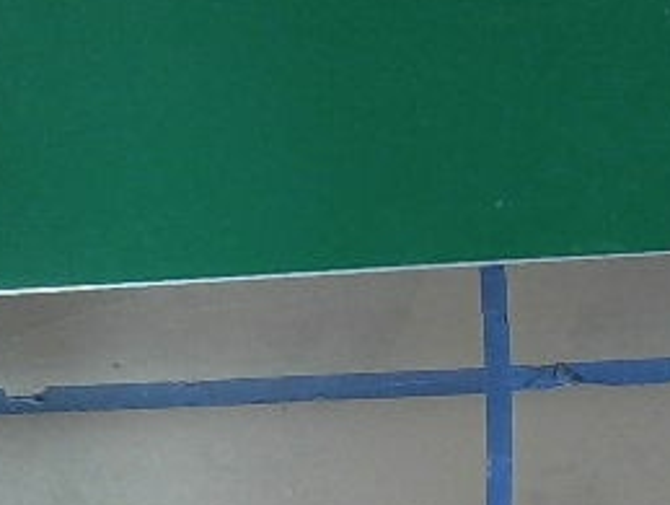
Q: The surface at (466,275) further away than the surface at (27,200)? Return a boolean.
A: true
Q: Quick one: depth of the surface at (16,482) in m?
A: 0.460
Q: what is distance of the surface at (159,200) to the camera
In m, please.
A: 0.383
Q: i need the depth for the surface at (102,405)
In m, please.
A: 0.460
